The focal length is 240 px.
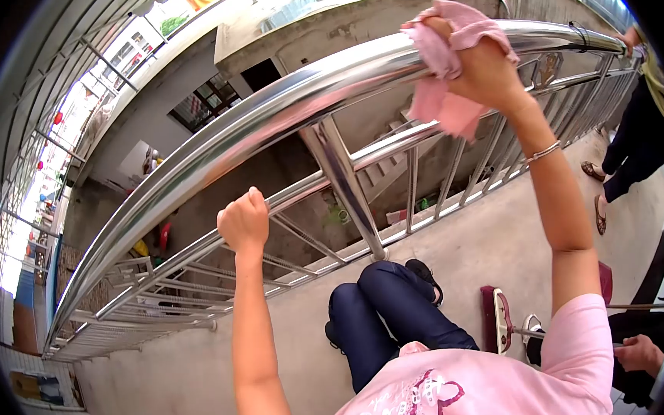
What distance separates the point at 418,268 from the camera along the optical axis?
0.912m

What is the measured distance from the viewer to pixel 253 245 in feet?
1.163

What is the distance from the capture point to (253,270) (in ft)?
1.116

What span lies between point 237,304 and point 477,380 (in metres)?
0.349

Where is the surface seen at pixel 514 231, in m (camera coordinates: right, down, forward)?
(0.878, 0.098, 0.896)

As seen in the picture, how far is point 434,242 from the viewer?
996 mm

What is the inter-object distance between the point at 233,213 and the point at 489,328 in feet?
3.274

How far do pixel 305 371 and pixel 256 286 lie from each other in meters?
0.839

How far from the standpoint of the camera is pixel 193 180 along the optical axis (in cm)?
24.8

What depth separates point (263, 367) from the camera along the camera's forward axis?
266 mm

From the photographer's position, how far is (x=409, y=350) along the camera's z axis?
0.450 metres

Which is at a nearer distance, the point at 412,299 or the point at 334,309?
the point at 412,299

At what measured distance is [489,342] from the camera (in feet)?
2.265

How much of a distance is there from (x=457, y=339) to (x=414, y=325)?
128 mm

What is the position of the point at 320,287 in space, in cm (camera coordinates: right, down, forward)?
(-5.5, 36.0, 103.7)

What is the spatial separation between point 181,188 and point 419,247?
979mm

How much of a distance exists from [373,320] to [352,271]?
1.431 ft

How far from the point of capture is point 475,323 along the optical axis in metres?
0.795

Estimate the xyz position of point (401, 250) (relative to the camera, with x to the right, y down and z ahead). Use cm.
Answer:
(31.3, 18.8, 102.7)
